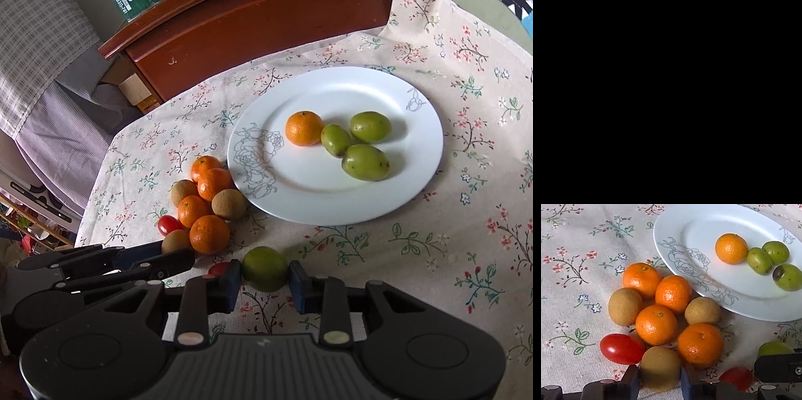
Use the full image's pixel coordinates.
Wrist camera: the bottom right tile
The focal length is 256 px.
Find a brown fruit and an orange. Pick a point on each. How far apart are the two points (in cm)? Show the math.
Brown fruit: pixel (660, 367), depth ≈ 15.0 cm
Orange: pixel (700, 344), depth ≈ 17.1 cm
Offset across the image ≈ 2.9 cm
Depth offset = 17.1 − 15.0 = 2.1 cm
Straight-line distance = √(offset across the image² + depth offset²) = √(2.9² + 2.1²) = 3.6 cm
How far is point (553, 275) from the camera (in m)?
0.22
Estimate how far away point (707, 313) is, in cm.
19.0
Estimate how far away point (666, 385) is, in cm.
15.3
